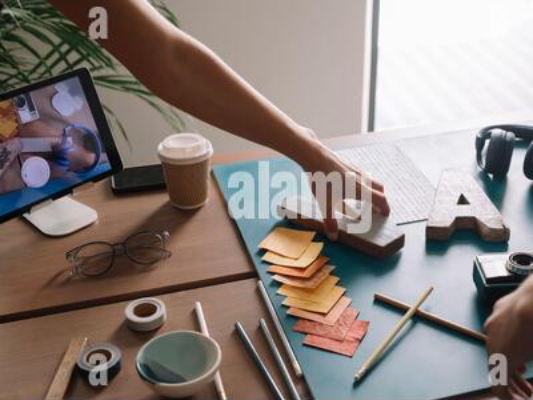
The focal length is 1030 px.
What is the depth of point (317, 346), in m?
1.30
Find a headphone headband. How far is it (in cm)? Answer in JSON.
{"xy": [529, 138], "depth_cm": 175.4}
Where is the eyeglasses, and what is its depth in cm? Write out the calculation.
Location: (108, 251)
Edge pixels: (68, 262), (165, 243)
Size in the image = √((165 − 68)² + (262 − 243)²) = 99 px
Physical size ≈ 14.2 cm
Distance from the camera = focal length × physical size ÷ size in the image = 1030 × 14.2 ÷ 99 = 147.7 cm
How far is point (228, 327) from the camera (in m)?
1.34
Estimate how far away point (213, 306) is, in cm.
137.3
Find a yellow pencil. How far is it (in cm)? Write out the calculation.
Location: (391, 336)
Edge pixels: (355, 380), (432, 287)
Size in the image = √((432 − 355)² + (380 − 287)²) = 121 px
Physical size ≈ 14.9 cm
Distance from the camera = focal length × physical size ÷ size in the image = 1030 × 14.9 ÷ 121 = 126.8 cm
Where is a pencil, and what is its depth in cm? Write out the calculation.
Location: (433, 318)
Edge pixels: (375, 295), (487, 339)
Size in the image = √((487 − 375)² + (339 − 295)²) = 120 px
Physical size ≈ 15.3 cm
Distance from the camera = focal length × physical size ÷ size in the image = 1030 × 15.3 ÷ 120 = 131.3 cm
